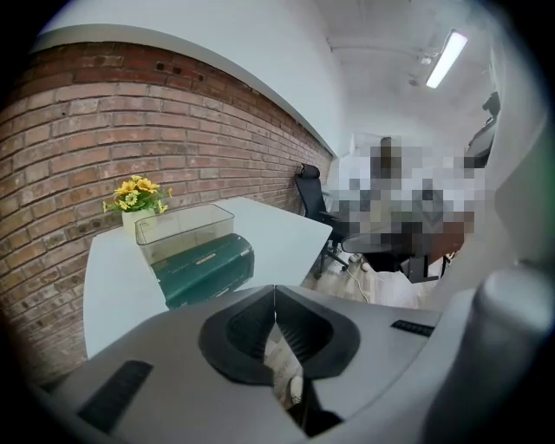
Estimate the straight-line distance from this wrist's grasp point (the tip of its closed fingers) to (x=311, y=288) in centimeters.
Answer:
119.8

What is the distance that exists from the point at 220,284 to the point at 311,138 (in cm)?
176.5

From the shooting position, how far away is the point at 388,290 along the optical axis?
1.09m

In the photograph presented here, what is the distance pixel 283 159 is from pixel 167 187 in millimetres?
926

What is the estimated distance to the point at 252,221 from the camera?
51.9 cm

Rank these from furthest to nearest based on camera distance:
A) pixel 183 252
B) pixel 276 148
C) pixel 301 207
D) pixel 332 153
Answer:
pixel 332 153, pixel 301 207, pixel 276 148, pixel 183 252

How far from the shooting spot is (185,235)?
0.703 ft

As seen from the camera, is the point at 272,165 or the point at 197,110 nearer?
the point at 197,110

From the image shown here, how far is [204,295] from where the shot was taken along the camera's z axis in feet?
0.51

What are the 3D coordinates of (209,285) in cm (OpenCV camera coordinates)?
(-9.4, 8.9, 16.1)

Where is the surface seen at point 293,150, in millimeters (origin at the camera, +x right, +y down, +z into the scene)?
(165, -706, 1183)

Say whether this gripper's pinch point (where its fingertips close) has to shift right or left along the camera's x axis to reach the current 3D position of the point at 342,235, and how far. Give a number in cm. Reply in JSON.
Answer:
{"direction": "right", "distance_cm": 61.5}

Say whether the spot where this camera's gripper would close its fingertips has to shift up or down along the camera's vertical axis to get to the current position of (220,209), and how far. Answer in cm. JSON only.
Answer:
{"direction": "up", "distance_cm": 8.9}

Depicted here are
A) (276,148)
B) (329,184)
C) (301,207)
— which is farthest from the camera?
(329,184)

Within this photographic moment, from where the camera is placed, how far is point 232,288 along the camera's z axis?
0.21 metres

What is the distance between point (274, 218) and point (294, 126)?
3.346 feet

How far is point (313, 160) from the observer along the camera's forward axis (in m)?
1.70

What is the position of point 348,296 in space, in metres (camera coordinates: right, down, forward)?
(0.669, 0.693, 1.041)

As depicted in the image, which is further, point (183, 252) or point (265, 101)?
point (265, 101)

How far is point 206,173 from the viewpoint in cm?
58.4

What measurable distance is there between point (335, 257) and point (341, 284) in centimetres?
33.4

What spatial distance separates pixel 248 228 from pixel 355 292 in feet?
4.16

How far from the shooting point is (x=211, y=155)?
566 millimetres

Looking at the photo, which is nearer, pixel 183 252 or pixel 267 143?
pixel 183 252

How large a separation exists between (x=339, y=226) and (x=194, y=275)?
4.438 feet

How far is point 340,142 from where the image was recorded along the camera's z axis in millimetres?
2167

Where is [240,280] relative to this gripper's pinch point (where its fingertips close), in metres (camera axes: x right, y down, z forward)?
(-0.072, 0.051, 0.109)
